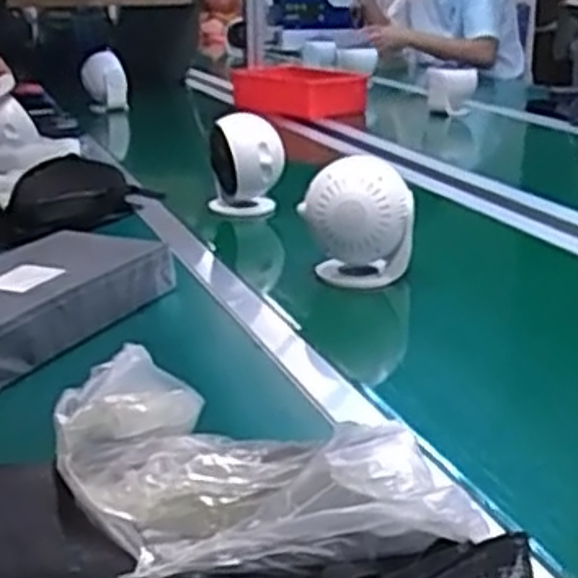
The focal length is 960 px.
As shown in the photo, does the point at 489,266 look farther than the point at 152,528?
Yes

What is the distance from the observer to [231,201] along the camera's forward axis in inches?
53.44

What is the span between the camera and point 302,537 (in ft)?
1.637

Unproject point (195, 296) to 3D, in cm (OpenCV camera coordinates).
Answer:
(-10.3, 0.8, 105.0)

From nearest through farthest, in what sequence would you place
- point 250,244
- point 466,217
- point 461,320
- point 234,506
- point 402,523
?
point 402,523 → point 234,506 → point 461,320 → point 466,217 → point 250,244

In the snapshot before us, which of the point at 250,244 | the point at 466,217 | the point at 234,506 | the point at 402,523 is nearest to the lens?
the point at 402,523

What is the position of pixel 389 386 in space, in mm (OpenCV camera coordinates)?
(113, 109, 1072)

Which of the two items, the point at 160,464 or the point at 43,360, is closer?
the point at 160,464

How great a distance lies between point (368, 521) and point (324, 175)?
0.588 metres

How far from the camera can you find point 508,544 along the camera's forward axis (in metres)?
0.433

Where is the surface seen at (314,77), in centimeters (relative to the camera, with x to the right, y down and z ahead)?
(5.6, -47.2, 215.1)

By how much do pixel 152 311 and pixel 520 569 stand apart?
0.625 meters

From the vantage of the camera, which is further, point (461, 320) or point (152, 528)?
point (461, 320)

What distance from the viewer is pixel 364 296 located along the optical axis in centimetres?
107.9

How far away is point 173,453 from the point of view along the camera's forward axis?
1.970 feet

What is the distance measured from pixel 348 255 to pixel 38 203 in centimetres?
46.3

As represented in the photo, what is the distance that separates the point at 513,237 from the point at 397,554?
678 mm

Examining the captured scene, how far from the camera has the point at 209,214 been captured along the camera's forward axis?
4.504 feet

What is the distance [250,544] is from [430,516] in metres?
0.096

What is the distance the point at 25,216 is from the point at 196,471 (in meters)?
0.756

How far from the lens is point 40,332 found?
2.760 ft

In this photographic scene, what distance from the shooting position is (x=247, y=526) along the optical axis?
52.4 centimetres

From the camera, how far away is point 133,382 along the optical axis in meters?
0.629
